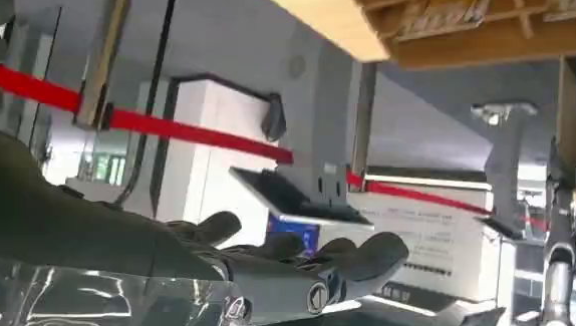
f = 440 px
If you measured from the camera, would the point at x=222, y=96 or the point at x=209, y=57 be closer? the point at x=209, y=57
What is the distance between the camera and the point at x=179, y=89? 3.74m
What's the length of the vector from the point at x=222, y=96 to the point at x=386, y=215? 5.20m
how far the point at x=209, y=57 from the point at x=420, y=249 5.75m
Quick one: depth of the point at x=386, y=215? 8.00m
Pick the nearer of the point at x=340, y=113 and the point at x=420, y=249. the point at x=340, y=113
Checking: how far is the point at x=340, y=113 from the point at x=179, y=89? 2.52m
